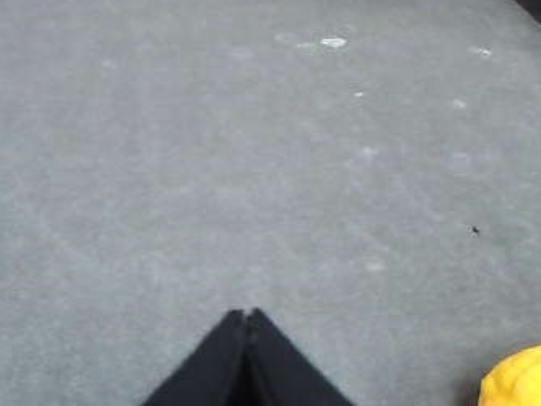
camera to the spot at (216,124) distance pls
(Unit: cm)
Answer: 37 cm from the camera.
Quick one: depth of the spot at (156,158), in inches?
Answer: The depth is 13 in.
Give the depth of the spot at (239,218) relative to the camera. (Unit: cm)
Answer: 31 cm, roughly.
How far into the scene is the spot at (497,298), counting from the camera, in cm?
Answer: Its depth is about 30 cm.
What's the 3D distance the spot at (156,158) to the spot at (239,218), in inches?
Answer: My estimate is 2 in.
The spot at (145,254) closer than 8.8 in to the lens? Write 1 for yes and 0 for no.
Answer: 0
